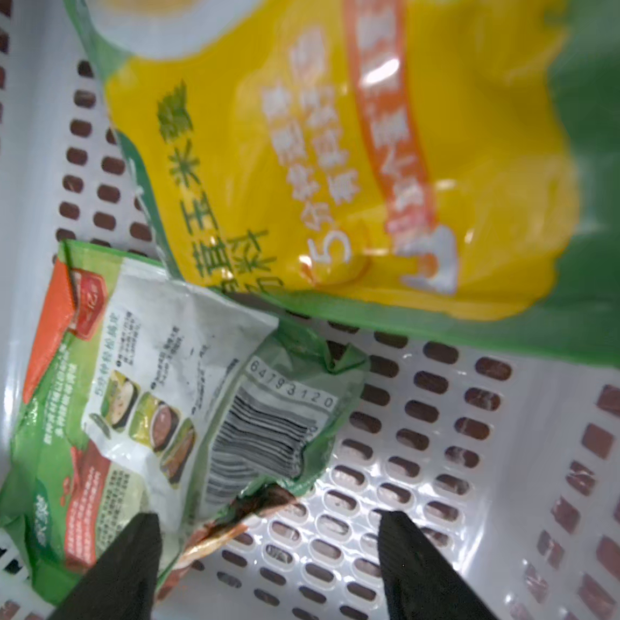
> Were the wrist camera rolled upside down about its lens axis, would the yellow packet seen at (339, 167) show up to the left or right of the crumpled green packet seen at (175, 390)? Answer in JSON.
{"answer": "left"}
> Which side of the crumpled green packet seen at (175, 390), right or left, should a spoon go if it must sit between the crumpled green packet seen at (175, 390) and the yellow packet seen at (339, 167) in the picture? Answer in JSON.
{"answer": "right"}
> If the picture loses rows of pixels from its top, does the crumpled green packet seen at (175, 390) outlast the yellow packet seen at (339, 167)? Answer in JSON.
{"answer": "yes"}
